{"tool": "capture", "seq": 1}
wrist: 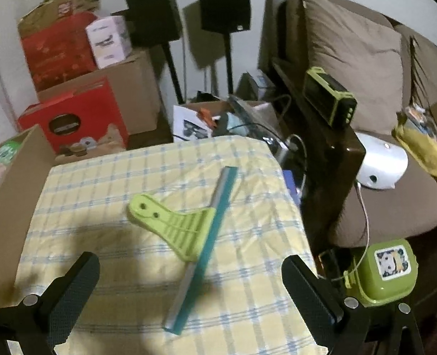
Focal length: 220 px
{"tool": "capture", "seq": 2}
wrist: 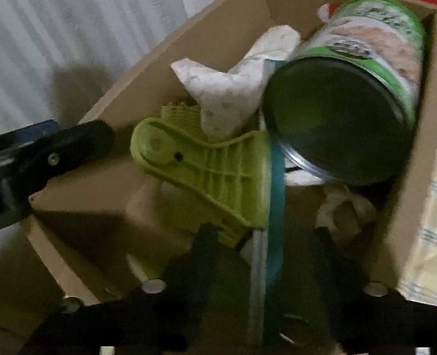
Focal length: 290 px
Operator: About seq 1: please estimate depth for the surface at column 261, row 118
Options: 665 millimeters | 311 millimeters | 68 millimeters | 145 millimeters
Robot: 665 millimeters
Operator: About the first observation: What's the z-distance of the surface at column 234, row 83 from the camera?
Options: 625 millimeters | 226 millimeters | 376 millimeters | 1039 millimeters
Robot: 1039 millimeters
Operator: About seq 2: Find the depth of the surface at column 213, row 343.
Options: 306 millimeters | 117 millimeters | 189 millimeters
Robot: 189 millimeters
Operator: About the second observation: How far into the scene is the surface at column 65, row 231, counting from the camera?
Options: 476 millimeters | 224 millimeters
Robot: 224 millimeters
